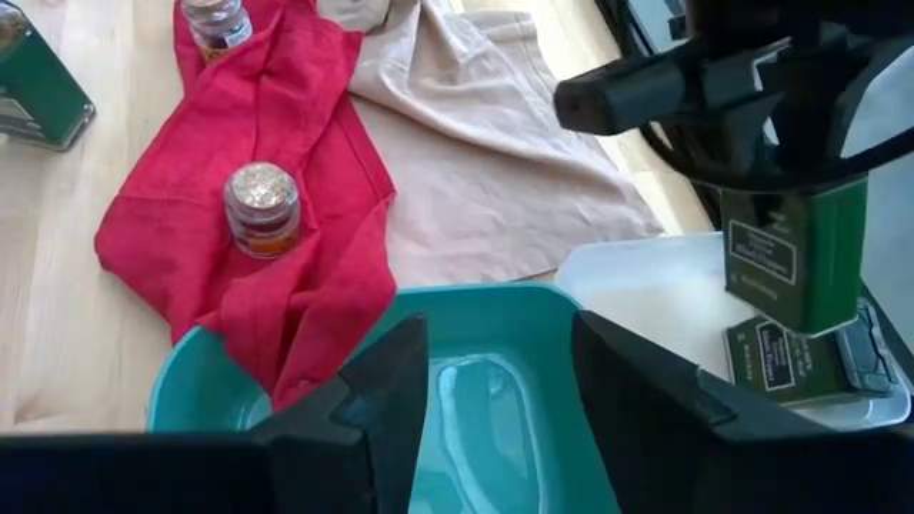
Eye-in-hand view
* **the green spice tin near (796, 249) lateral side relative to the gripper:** right
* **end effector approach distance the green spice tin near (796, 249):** 0.110 m
